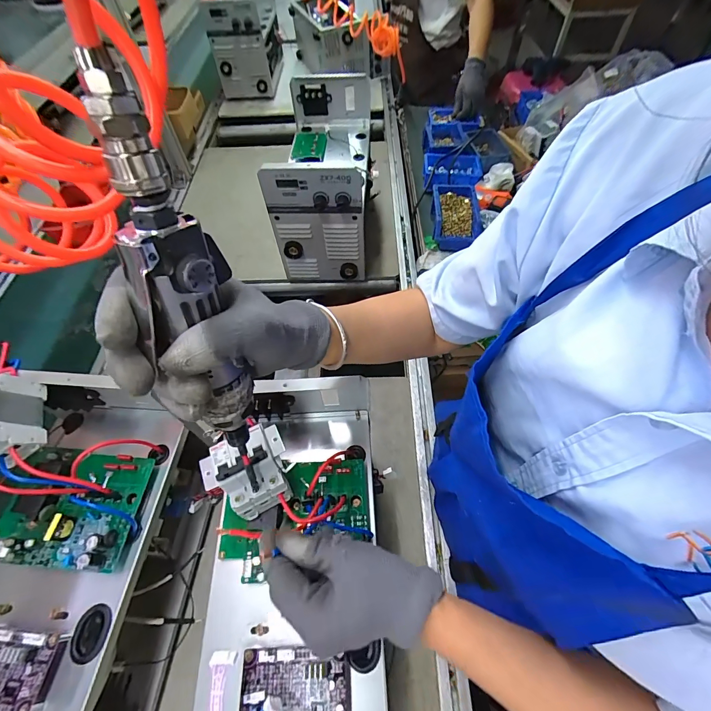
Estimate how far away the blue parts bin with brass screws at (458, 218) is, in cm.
87.4
